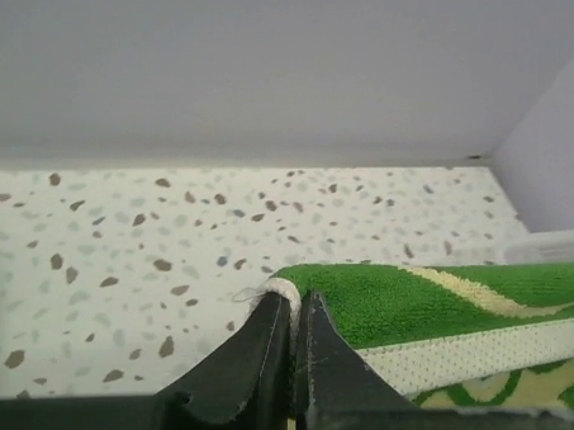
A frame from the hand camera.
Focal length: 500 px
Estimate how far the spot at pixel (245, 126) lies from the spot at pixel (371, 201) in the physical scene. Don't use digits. twenty-two centimetres
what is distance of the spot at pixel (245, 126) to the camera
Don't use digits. seventy-one centimetres
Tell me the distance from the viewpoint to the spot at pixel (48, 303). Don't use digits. fifty-three centimetres
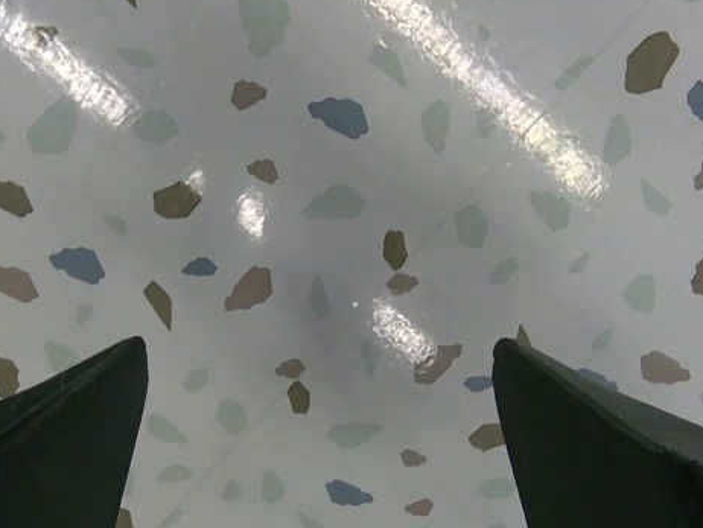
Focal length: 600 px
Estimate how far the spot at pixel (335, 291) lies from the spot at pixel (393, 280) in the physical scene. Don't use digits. two centimetres
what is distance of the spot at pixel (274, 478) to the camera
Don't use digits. twenty-three centimetres
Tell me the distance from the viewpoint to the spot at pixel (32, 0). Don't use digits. eighteen centimetres
